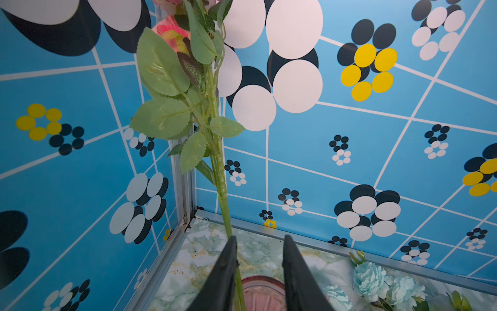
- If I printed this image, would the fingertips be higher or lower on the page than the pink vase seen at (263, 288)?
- Higher.
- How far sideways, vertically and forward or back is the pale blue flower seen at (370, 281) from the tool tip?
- 23.2 centimeters to the right, 30.5 centimeters down and 13.8 centimeters forward.
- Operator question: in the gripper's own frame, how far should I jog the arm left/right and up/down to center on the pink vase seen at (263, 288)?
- 0.6 centimeters to the right and 11.5 centimeters down.
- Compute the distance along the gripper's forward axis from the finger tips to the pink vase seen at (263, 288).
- 3.5 centimeters.
